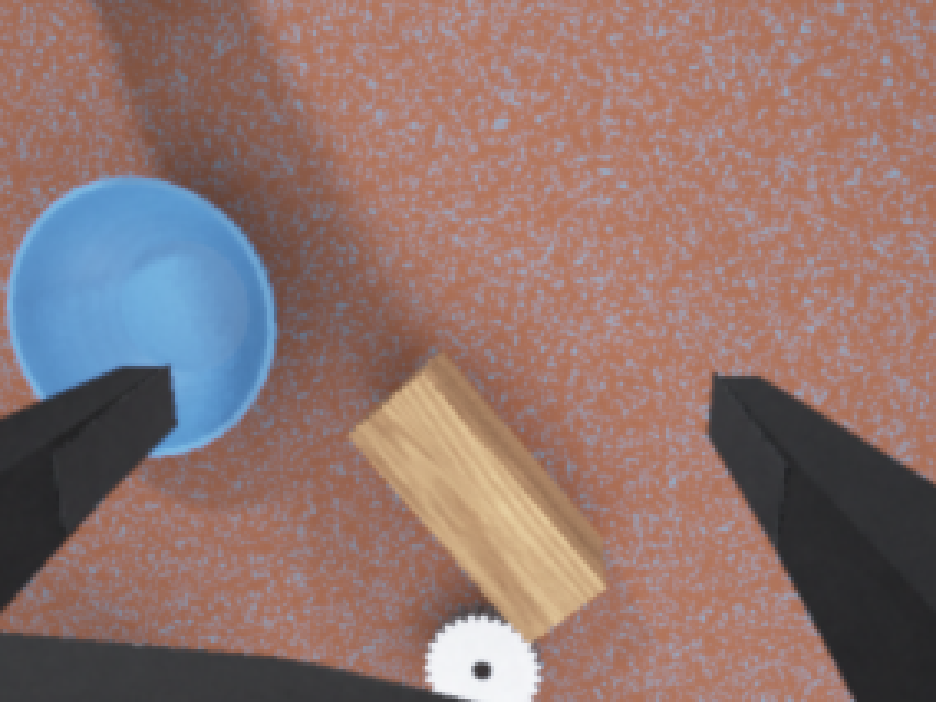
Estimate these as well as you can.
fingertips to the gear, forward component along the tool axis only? 17.4cm
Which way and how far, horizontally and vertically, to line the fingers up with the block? right: 0.2cm, down: 11.6cm
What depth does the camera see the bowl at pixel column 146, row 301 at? 33.9cm
